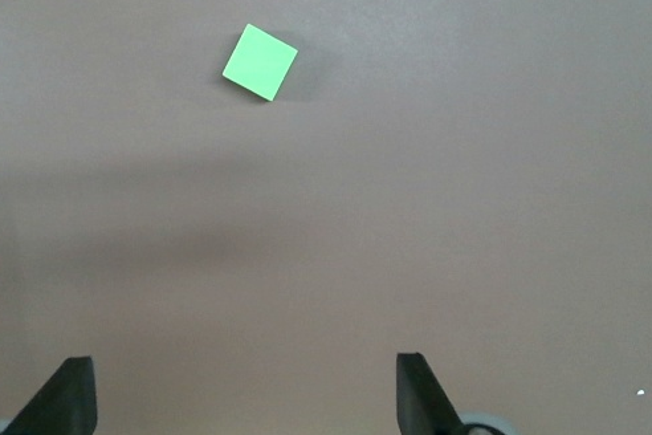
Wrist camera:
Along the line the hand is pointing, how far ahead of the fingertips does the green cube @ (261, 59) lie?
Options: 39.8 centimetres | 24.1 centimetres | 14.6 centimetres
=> 39.8 centimetres
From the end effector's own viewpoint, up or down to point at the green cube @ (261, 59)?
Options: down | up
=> up
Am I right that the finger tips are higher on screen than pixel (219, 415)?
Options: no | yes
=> yes
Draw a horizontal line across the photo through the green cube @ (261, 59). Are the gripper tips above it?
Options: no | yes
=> no
